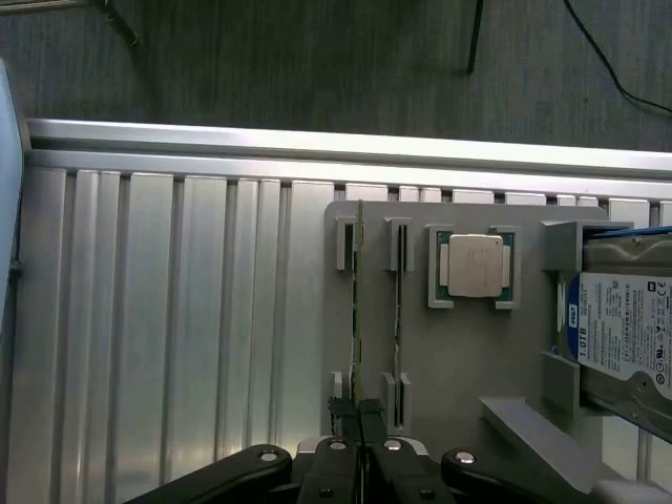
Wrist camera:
Check whether the distance from the camera to point 650,215 is below 100mm. Reply YES or NO. -> NO
Where along the depth axis is point 260,474, counting from the camera, in mm? A rough figure will do. Answer in a sentence. -> It's roughly 94mm from the lens.
Which one's further back, point 552,445 or point 321,243? Answer in a sentence. -> Point 321,243 is the more distant one.
How do point 392,480 and point 323,373 compare, which is closer to the camera? Answer in a sentence. -> I'd say point 392,480.
What's the z-distance of point 214,343 from the camera, in mm? A rough figure will do. Tell me briefly. -> About 303mm.
